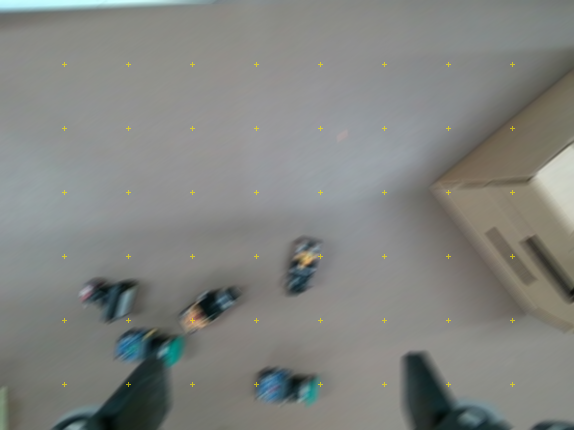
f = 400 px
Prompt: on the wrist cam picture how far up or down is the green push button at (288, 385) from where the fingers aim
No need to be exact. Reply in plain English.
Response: In the gripper's frame, the green push button at (288, 385) sits relative to its pointing line, up or down, at 220 mm down.

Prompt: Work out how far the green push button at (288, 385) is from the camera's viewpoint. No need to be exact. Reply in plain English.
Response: Along the camera's viewing axis, the green push button at (288, 385) is 553 mm out.

